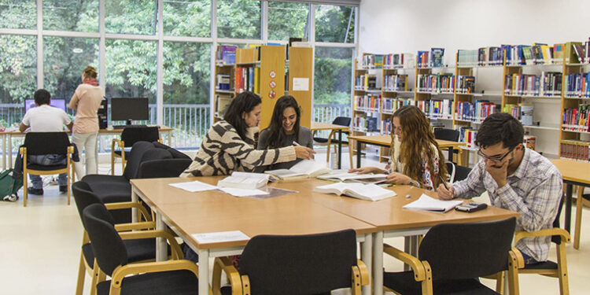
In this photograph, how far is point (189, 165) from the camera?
4125 millimetres

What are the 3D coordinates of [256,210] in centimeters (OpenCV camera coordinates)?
(-18, 30, 280)

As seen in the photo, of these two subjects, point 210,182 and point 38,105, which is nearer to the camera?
point 210,182

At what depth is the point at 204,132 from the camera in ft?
34.9

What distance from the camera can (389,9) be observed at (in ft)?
34.4

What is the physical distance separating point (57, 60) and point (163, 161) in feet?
20.7

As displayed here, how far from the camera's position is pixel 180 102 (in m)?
10.5

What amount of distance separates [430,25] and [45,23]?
624cm

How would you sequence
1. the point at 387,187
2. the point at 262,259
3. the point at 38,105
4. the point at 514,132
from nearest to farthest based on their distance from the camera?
the point at 262,259 → the point at 514,132 → the point at 387,187 → the point at 38,105

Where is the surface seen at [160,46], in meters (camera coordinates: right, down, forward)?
(-2.33, -1.74, 10.08)

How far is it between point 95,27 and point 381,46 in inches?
198

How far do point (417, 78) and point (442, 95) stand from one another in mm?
494

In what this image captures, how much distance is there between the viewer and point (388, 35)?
10.6 meters

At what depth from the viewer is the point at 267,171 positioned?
3928 mm

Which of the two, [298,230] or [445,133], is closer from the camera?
[298,230]

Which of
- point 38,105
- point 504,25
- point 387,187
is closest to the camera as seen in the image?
point 387,187

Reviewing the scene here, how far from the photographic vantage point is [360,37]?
37.4 ft

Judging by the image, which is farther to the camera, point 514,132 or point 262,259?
point 514,132

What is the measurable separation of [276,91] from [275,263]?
4.80 meters

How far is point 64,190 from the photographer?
692cm

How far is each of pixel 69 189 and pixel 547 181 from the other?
4974 millimetres

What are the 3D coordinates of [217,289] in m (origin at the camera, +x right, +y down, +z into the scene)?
(-0.32, 0.59, 2.42)

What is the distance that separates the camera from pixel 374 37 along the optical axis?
36.0 ft
